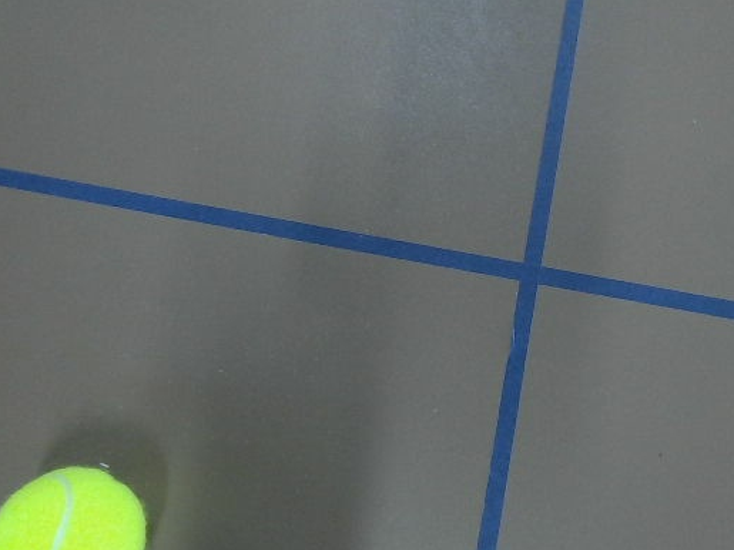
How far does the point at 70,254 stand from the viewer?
0.380 meters

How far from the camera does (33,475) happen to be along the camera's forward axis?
1.208 ft

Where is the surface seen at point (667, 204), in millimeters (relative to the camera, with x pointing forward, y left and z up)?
(358, -167, 39)

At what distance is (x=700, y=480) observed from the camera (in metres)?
0.341

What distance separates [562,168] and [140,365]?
0.259m

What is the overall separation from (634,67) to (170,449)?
337 mm

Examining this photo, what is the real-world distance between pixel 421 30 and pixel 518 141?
0.087 metres

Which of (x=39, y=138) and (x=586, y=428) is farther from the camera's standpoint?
(x=39, y=138)

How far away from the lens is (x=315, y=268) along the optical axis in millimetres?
369

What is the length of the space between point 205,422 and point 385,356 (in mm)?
104

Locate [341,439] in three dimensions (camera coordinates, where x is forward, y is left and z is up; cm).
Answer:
(35.8, 1.4, -8.9)

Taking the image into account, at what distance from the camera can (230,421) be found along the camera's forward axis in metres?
0.363

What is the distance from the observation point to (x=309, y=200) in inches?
14.70

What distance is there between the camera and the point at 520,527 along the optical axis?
13.61 inches

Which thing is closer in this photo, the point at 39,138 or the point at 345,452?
the point at 345,452

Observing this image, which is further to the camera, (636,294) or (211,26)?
(211,26)

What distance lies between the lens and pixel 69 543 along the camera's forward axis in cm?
30.2

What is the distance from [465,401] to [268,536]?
12.7cm

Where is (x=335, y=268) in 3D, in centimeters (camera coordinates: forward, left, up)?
(36.8, 1.7, 0.4)

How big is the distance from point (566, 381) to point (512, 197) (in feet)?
0.346

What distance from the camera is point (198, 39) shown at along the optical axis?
0.389 meters
